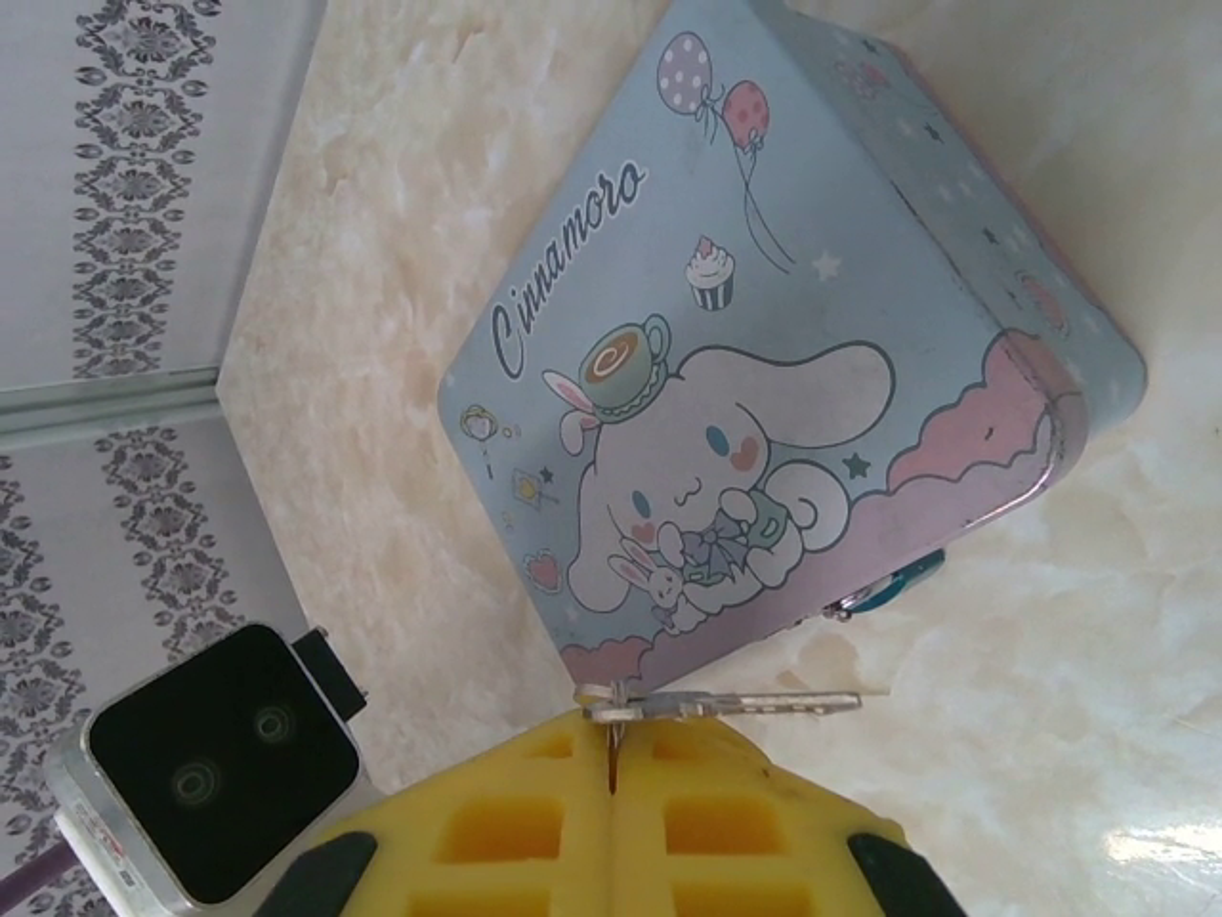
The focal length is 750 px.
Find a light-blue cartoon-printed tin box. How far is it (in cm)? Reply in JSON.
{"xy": [783, 348], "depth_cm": 16.4}
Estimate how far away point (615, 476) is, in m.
0.213
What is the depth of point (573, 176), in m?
0.198
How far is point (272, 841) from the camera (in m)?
0.141
